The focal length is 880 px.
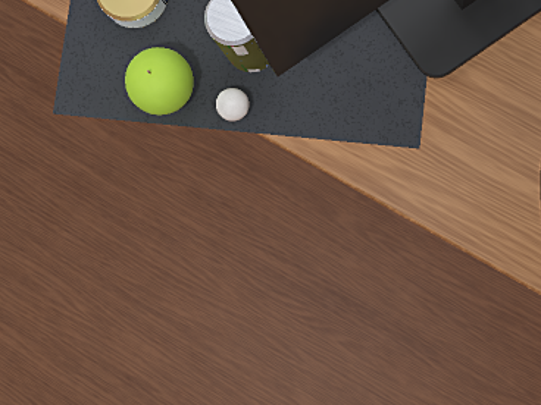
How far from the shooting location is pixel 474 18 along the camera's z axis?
3.419ft

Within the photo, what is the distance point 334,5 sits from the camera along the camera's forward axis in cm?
86.0

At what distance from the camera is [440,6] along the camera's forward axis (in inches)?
41.35

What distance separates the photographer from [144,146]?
1.747m

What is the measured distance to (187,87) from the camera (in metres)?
1.049

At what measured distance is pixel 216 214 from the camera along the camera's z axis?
1.708 m

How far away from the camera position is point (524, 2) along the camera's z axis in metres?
1.035

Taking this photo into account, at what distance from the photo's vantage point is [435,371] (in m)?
1.608

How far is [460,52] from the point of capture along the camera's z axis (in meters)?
1.040
